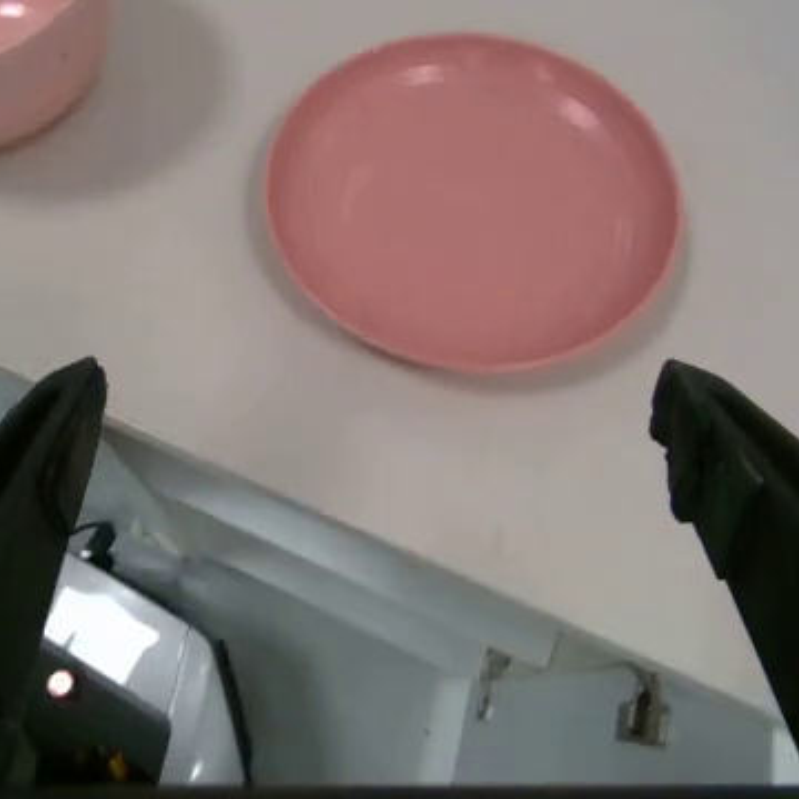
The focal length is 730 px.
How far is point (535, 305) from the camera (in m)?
0.303
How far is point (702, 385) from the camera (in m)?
0.111
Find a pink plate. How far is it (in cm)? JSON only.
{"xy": [473, 185], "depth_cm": 32.6}
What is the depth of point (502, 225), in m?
0.319
